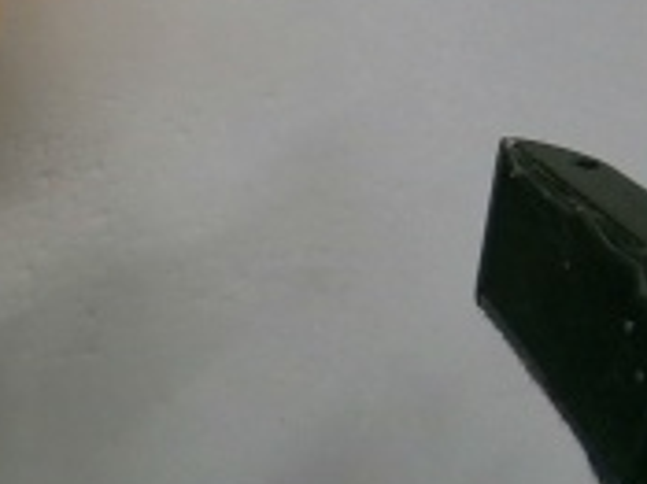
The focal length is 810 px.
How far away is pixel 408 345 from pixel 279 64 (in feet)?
0.20

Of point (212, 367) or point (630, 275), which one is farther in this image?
point (212, 367)

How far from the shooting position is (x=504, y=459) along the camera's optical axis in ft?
0.47

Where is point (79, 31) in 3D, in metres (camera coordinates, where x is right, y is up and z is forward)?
(-0.047, 0.041, 0.150)

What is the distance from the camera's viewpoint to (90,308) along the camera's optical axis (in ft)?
0.43

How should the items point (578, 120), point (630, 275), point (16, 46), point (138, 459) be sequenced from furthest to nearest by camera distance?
1. point (578, 120)
2. point (16, 46)
3. point (138, 459)
4. point (630, 275)

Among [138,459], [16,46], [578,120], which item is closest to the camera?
[138,459]

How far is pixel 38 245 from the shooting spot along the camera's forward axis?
0.13m

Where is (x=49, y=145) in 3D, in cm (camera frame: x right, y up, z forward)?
(-5.0, 1.7, 13.9)

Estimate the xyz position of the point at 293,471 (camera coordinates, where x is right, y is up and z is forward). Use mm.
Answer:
(-5, -37, 131)

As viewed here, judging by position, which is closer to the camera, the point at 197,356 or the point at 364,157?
the point at 197,356

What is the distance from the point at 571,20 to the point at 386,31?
0.145ft

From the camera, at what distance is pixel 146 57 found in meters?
0.15

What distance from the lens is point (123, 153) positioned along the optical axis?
0.14 meters

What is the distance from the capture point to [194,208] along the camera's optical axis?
0.14m

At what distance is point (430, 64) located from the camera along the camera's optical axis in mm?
171

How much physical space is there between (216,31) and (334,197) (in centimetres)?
4.2

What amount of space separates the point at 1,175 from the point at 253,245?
46mm

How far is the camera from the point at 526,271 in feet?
0.34

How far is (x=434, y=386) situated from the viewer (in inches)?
5.66

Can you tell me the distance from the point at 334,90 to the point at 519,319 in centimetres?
7.1

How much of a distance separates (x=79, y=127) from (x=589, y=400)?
3.76 inches

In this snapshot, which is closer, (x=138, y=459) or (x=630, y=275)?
(x=630, y=275)
